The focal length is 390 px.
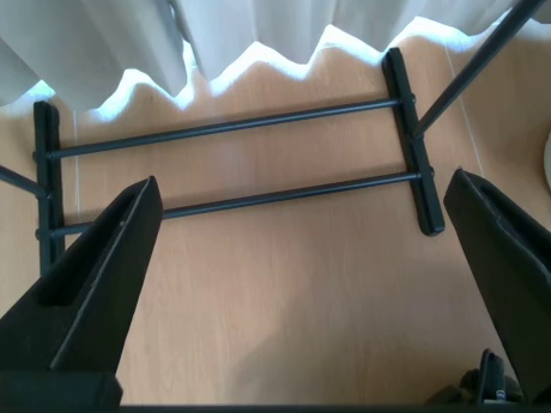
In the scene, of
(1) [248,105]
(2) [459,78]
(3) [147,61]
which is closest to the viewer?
(2) [459,78]

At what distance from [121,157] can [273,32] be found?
400 millimetres

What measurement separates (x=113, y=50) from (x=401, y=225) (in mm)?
655

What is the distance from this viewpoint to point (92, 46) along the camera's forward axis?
2.296 ft

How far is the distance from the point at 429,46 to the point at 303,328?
2.208ft

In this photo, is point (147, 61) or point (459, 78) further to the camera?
point (147, 61)

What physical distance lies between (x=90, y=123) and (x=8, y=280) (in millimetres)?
353

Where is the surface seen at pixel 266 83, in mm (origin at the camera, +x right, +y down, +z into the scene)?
(-19, -271, 857)

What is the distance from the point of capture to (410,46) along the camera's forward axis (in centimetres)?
87.0

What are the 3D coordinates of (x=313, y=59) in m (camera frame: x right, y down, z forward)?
(0.085, -0.328, 0.868)

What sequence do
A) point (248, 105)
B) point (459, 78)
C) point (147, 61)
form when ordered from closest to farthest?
point (459, 78)
point (147, 61)
point (248, 105)

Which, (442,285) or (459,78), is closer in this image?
(459,78)

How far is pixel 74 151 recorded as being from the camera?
2.619ft

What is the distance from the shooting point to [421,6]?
0.82m

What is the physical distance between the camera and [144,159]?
0.81 m

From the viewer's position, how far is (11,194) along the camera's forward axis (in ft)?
2.65

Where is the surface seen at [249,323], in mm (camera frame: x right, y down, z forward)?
(-48, 222, 742)

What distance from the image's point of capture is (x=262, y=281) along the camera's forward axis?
76.0 centimetres

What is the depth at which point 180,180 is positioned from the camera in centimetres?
80.4

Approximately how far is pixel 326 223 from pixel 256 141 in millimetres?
223

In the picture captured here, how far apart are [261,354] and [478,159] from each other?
0.59m

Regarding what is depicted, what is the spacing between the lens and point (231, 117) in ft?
2.75
